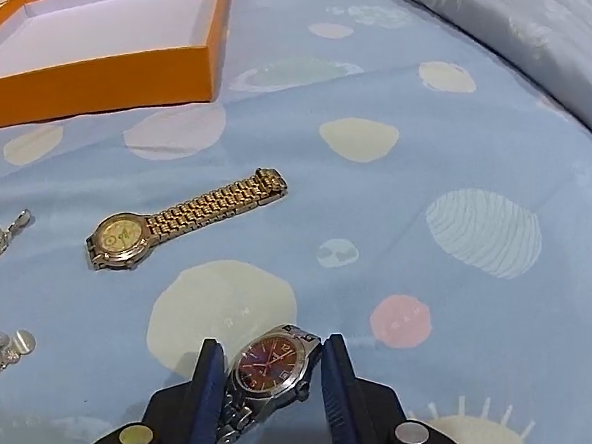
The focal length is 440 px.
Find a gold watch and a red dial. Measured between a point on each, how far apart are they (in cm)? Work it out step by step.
Gold watch: at (188, 221), depth: about 16.1 cm
Red dial: at (272, 379), depth: about 12.0 cm
Offset in the image plane: about 5.7 cm
Depth offset = 16.1 - 12.0 = 4.1 cm
Straight-line distance = sqrt(offset in the image plane^2 + depth offset^2) = sqrt(5.7^2 + 4.1^2) = 7.0 cm
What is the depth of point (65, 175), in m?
0.18
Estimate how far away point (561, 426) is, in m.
0.11
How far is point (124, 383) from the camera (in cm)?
12.3
